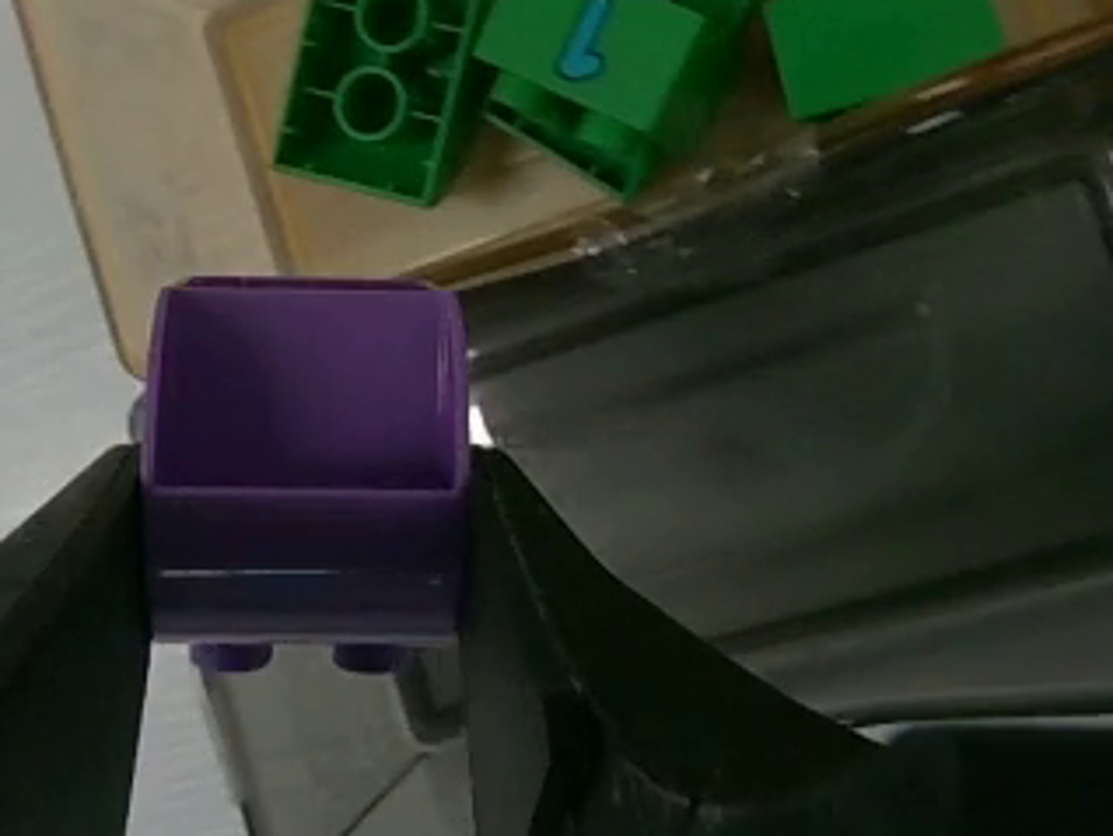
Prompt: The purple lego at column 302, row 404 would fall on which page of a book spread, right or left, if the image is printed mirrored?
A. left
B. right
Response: B

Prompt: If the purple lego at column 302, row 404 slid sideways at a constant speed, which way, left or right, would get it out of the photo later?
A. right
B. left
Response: A

